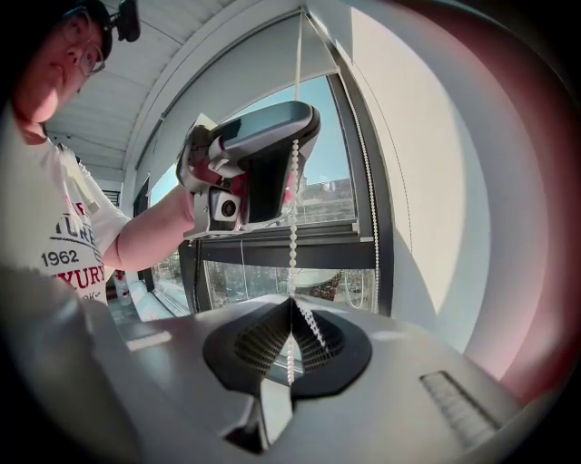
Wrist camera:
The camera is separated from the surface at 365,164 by 12.1 in.
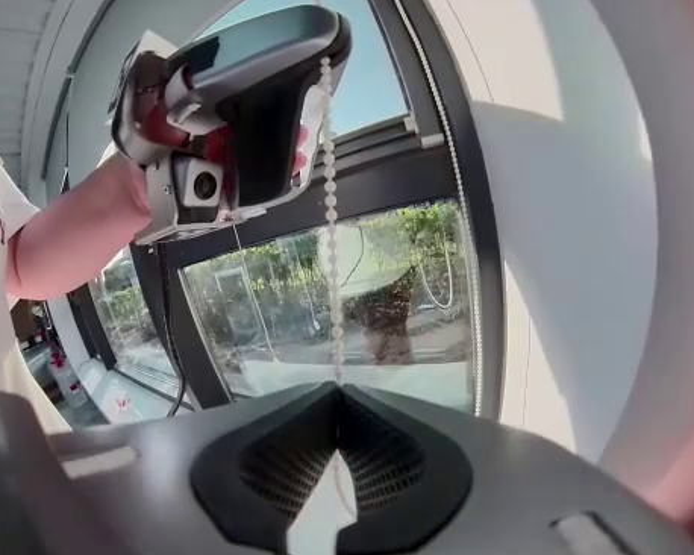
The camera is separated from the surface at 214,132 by 4.9 in.
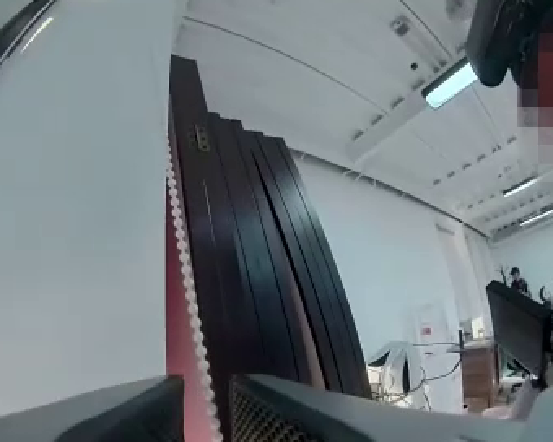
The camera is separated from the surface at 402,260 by 101.8 in.
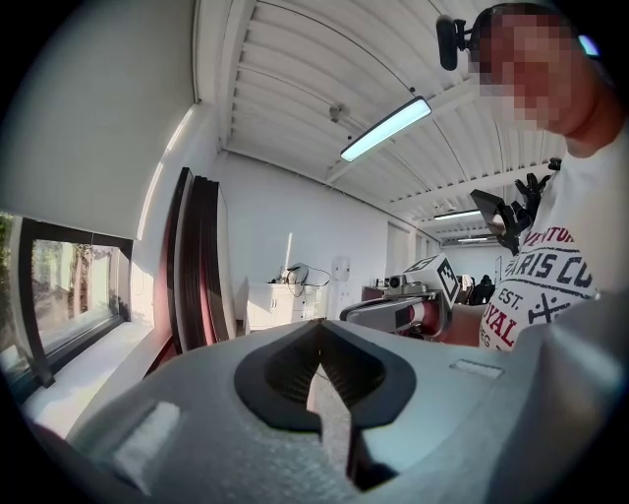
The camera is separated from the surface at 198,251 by 43.2 in.
